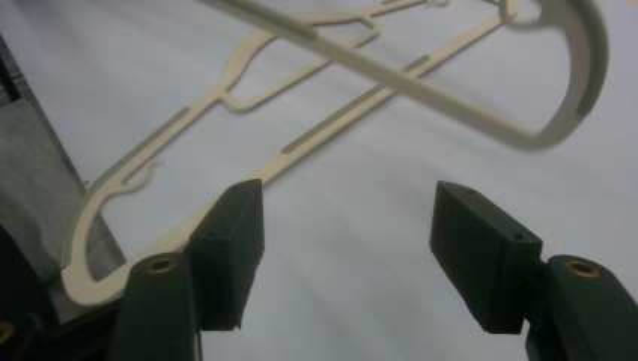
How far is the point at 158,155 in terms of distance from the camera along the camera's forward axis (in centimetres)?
21.2

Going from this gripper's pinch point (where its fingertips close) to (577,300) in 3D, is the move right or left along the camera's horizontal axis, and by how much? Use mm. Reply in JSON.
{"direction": "right", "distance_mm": 37}

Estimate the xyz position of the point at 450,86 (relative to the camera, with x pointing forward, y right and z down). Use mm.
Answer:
(258, 105, -74)

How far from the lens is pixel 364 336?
6.51 inches

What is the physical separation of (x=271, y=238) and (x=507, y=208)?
0.488 ft

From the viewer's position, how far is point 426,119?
0.239 m

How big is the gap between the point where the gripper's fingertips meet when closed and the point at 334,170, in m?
0.102

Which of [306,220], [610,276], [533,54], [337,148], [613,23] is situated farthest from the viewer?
[613,23]

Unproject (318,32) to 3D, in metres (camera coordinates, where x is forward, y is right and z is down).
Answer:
(0.272, 0.000, -0.124)

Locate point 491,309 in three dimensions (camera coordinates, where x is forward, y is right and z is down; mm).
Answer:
(74, 39, 29)

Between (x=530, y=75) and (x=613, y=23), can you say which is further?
(x=613, y=23)

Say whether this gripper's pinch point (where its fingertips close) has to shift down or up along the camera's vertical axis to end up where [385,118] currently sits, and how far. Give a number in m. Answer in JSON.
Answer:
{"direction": "up", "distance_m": 0.052}

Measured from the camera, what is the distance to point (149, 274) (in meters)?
0.064

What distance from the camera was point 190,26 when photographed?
0.279 meters

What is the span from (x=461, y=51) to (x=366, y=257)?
0.673ft

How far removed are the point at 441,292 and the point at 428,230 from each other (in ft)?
0.117

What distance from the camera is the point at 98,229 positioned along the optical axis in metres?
0.187

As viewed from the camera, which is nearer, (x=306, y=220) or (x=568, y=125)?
(x=306, y=220)

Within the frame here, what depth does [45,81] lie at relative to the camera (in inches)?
9.45

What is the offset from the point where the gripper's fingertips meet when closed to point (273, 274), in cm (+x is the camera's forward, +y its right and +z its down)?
(6.6, -3.3, 4.5)

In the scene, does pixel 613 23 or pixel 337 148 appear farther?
pixel 613 23

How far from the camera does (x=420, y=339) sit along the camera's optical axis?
16.6 centimetres

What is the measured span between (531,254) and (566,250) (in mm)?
163

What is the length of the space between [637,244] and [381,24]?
24.4 centimetres

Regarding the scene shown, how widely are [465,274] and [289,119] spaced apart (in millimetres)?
174

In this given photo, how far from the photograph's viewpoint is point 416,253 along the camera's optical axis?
0.188 m

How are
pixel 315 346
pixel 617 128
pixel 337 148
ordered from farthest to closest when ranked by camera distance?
1. pixel 617 128
2. pixel 337 148
3. pixel 315 346
